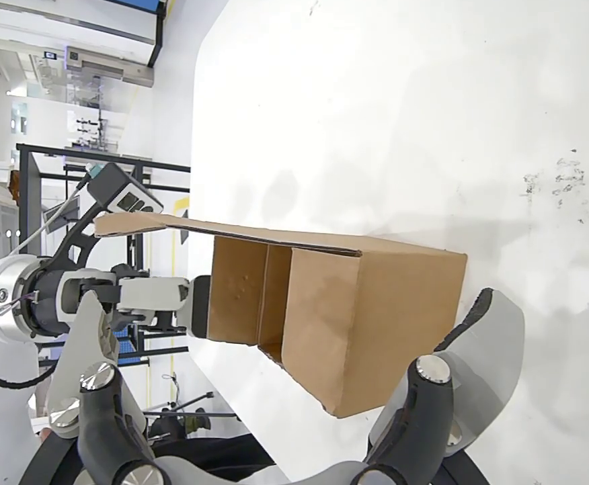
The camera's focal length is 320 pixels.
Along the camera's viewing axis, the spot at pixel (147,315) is 9 in out.
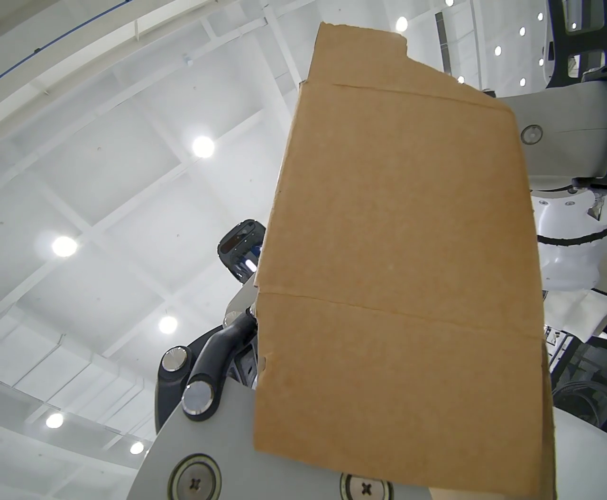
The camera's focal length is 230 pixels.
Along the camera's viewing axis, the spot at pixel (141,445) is 135 in out.
